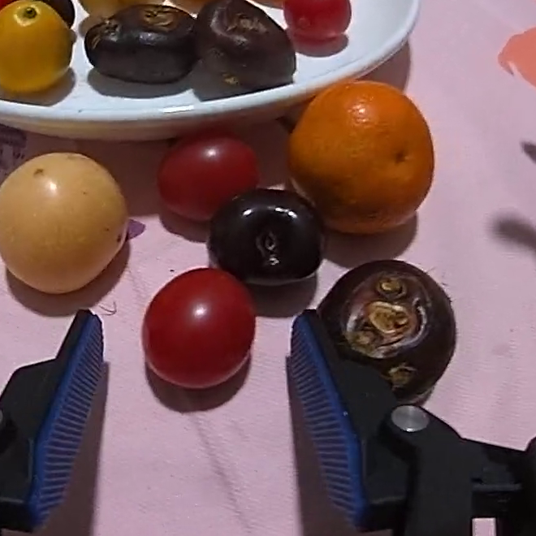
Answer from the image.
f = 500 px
Could you tell me whether the red tomato near column 200, row 326 would fit into a gap 2 in wide?
[A] Yes
[B] No
-> A
Please estimate how far the red tomato near column 200, row 326 lies from the dark wrinkled fruit near column 389, row 319.
[A] 3.7 in
[B] 1.0 in
[C] 1.9 in
-> C
